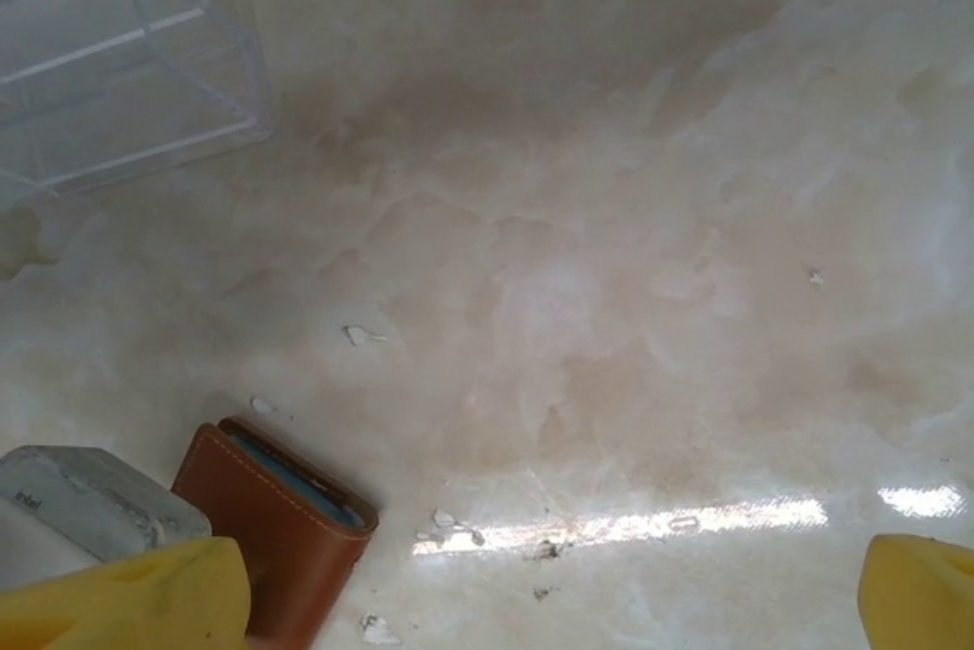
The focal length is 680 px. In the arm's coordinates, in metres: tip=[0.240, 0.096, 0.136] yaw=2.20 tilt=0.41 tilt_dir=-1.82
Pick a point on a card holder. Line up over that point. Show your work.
Card holder: pixel (303, 530)
Spot straight below the gripper: (660, 371)
Offset right in the picture ≈ -0.120 m
Offset up in the picture ≈ -0.058 m
Picture right, in the arm's axes = (cos(yaw), sin(yaw)) = (cos(2.20), sin(2.20)) = (-0.589, 0.808)
Picture up, in the arm's axes = (-sin(yaw), cos(yaw)) = (-0.808, -0.589)
Move = offset right * picture right + offset up * picture up = -0.120 * (-0.589, 0.808) + (-0.058) * (-0.808, -0.589) = (0.118, -0.063) m
New position = tip + move = (0.240, 0.096) + (0.118, -0.063) = (0.358, 0.033) m
Length of the move = sqrt(0.118^2 + (-0.063)^2) = 0.134 m
Lined up to begin with (within 0.02 m)? 0.134 >= 0.02, so no
